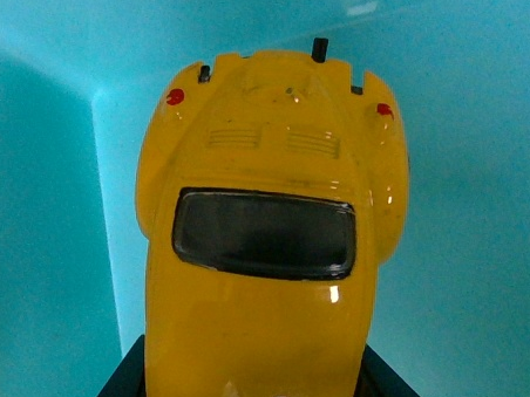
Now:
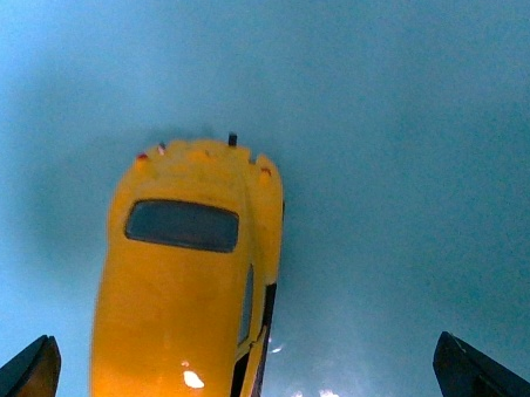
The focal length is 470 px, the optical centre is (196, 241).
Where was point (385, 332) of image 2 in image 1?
[406, 347]
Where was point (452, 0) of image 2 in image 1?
[434, 144]
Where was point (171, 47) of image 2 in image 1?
hidden
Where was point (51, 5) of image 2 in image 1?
hidden
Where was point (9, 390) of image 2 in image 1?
on the gripper
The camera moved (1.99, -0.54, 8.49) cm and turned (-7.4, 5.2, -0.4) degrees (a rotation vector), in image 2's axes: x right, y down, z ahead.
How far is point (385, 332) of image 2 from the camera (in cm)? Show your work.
In image 1: (406, 347)
Lens distortion: small
Corrected for the turn = (406, 347) rotated by (7.4, -5.2, 0.4) degrees = (353, 283)
Parallax in y = 283 − 332 = -49 px
Pixels from centre = 283 − 241 = 42 px
Depth = (focal length × move down − pixels from centre × move ahead) / parallax = (470 × (-0.54) − 42 × 8.49) / (-49) = (-253.8 − 356.58) / (-49) = -610.38 / (-49) = 12.5 cm
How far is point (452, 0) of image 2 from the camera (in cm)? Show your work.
In image 1: (434, 144)
Lens distortion: small
Corrected for the turn = (434, 144) rotated by (7.4, -5.2, 0.4) degrees = (391, 86)
Parallax in y = 86 − 0 = 86 px
Pixels from centre = 86 − 241 = -155 px
Depth = (focal length × move down − pixels from centre × move ahead) / parallax = (470 × (-0.54) − (-155) × 8.49) / 86 = (-253.8 − (-1315.95)) / 86 = 1062.15 / 86 = 12.4 cm
